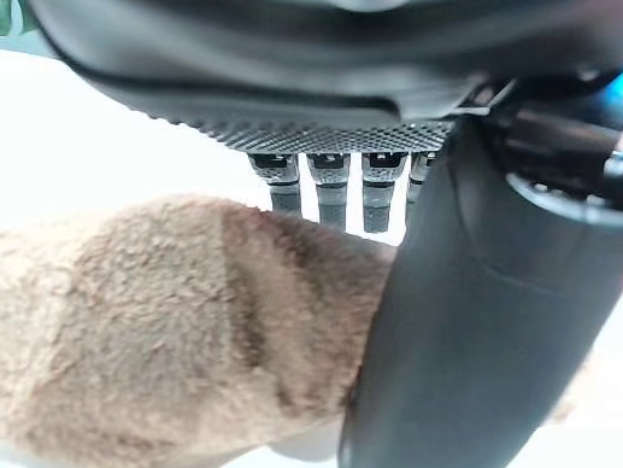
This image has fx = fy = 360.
distance camera to the spot at pixel (207, 267): 8.9 cm
distance from camera to the spot at pixel (154, 375): 8.8 cm
depth reading for the spot at pixel (135, 255): 9.1 cm
range to the spot at pixel (244, 220): 8.9 cm
estimated depth of the spot at pixel (158, 456): 9.2 cm
the spot at pixel (222, 293) camera range: 8.9 cm
distance from the spot at pixel (158, 456) to the spot at pixel (207, 267): 4.7 cm
the spot at pixel (117, 355) range from camera: 8.8 cm
